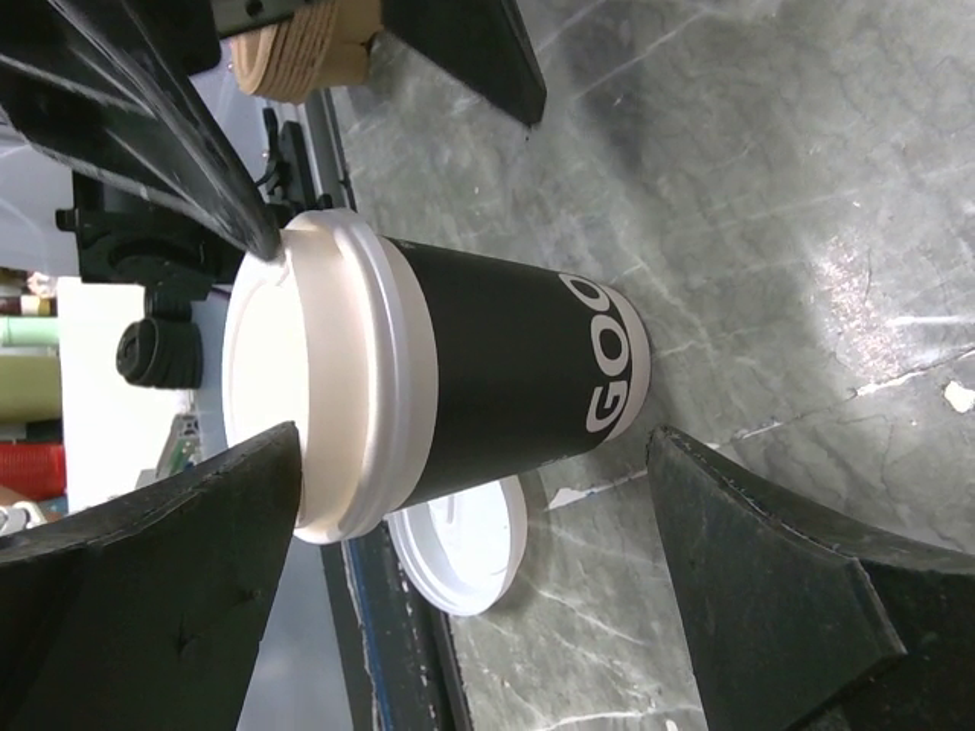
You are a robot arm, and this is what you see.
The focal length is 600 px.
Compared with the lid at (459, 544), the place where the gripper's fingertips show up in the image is higher.
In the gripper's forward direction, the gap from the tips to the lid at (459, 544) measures 3.8 centimeters.
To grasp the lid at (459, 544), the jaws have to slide left.
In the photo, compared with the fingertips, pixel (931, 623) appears lower.
